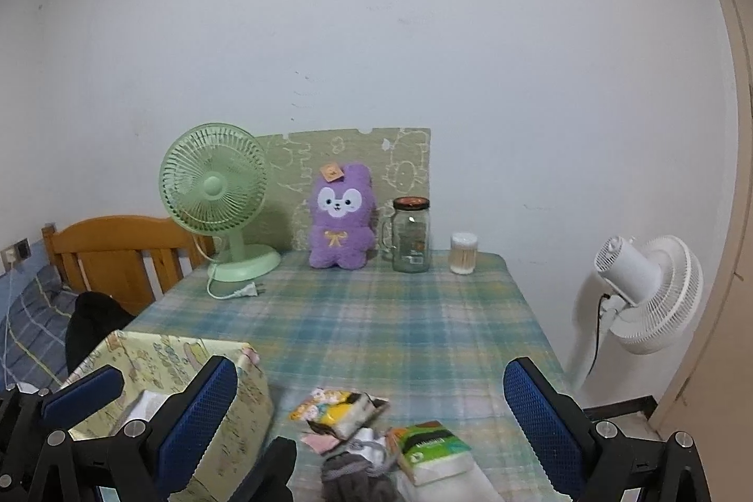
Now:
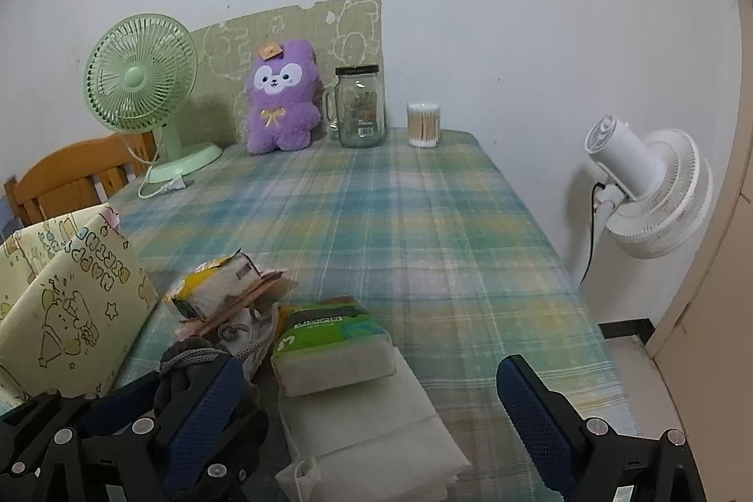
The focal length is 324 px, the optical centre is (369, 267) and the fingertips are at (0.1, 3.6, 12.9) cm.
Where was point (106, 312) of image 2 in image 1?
[252, 428]
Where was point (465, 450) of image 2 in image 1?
out of view
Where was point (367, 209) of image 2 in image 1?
[429, 343]
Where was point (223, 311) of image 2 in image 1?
[354, 432]
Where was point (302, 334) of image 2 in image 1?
[426, 452]
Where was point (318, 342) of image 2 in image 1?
[437, 456]
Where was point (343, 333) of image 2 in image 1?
[450, 450]
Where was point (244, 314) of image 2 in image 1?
[366, 432]
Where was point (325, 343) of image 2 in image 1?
[441, 456]
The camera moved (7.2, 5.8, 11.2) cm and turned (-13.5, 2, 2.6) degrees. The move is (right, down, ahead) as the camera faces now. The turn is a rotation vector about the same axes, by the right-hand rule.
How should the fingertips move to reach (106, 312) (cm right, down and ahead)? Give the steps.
Same point in image 1: (252, 428)
Lens distortion: too large to triangulate
Depth by eye ≈ 17.0 cm
Right of the camera ≈ -18.5 cm
Down from the camera ≈ 3.2 cm
Offset = (right, down, depth) − fingertips = (-18.5, 3.2, 17.0) − (0.1, 3.6, 12.9) = (-18.6, -0.4, 4.1) cm
If I closed now, would that point be between the fingertips? no
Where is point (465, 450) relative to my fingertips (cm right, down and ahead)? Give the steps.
Same point in image 1: out of view, so can't triangulate
Depth by eye ≈ 13.9 cm
Right of the camera ≈ 4.8 cm
Down from the camera ≈ 9.2 cm
Offset = (right, down, depth) − fingertips = (4.8, 9.2, 13.9) − (0.1, 3.6, 12.9) = (4.7, 5.6, 1.0) cm
If I closed now, would that point be between the fingertips? no
